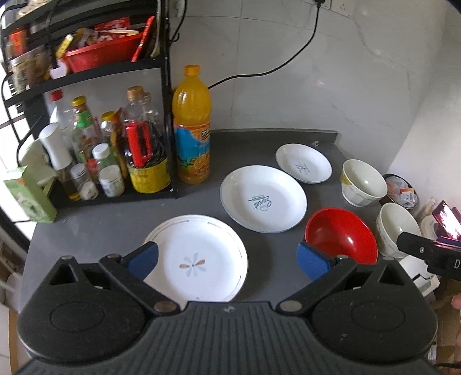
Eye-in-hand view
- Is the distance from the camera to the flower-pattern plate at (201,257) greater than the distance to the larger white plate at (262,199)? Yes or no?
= No.
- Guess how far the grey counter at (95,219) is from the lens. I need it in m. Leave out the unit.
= 0.433
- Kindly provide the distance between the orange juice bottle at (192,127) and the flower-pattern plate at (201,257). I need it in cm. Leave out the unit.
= 25.5
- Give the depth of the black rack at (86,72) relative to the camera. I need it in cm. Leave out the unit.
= 26.5
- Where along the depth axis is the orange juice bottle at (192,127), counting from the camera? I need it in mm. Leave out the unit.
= 411
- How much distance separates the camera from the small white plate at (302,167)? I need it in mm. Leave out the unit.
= 608
